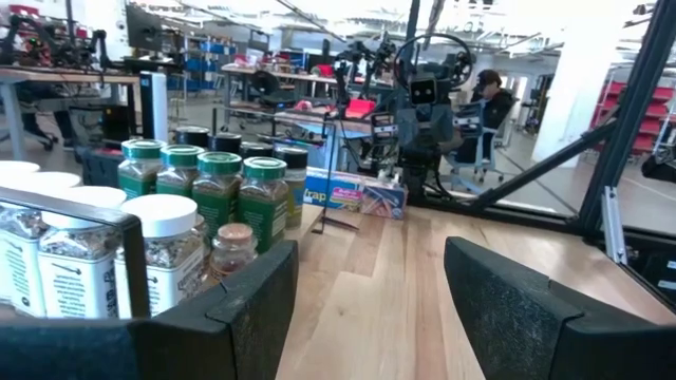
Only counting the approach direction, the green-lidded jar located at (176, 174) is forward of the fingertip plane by 25 cm.
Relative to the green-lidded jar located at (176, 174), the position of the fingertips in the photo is lower.
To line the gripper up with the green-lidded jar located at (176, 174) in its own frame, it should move 18 cm to the left and 5 cm down.
